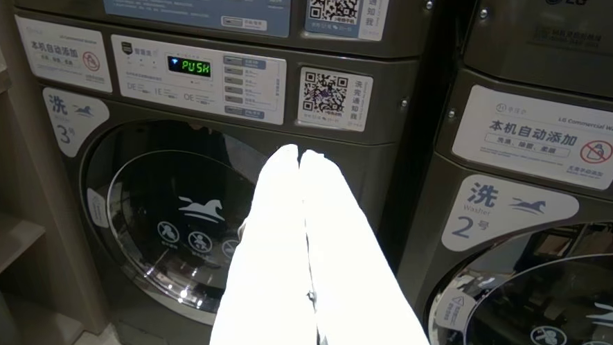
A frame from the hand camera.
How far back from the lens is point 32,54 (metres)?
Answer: 0.750
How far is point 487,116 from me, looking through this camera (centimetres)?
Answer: 61.2
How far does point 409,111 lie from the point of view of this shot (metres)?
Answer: 0.683
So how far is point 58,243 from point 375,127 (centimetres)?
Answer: 87.6
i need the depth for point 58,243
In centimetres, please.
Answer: 108.8
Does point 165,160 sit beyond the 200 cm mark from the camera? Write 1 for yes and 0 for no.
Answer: 0
